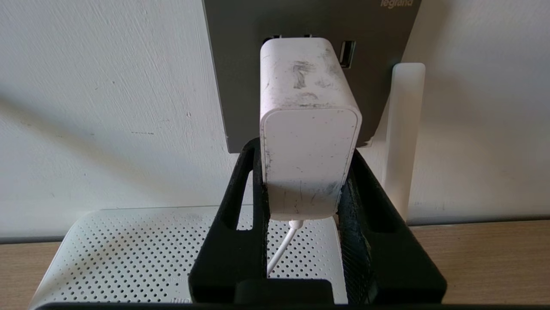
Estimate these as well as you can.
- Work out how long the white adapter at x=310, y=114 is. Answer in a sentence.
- It's about 7.4 centimeters long.
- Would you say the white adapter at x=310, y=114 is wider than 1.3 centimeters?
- Yes.
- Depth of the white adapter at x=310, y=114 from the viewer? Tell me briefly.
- 8.3 centimeters.
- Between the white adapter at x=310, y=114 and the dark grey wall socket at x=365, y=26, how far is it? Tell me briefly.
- Estimated: 6.7 centimeters.
